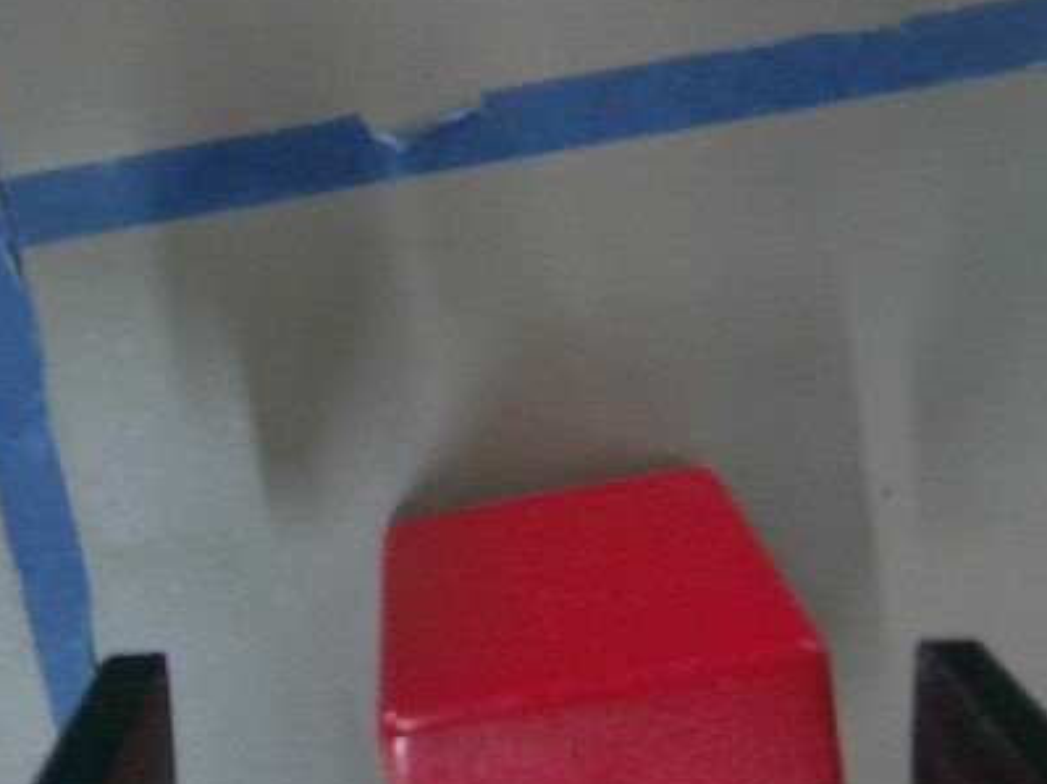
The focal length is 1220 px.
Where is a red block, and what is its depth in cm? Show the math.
Location: (604, 667)
Edges: (384, 666), (825, 666)
Size in the image = 825 − 384 = 441 px
Real size ≈ 4.9 cm
Depth = focal length × real size / size in the image = 1220 × 4.9 / 441 = 13.6 cm
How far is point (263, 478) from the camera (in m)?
0.17
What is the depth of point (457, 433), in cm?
17.4
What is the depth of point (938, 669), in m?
0.14
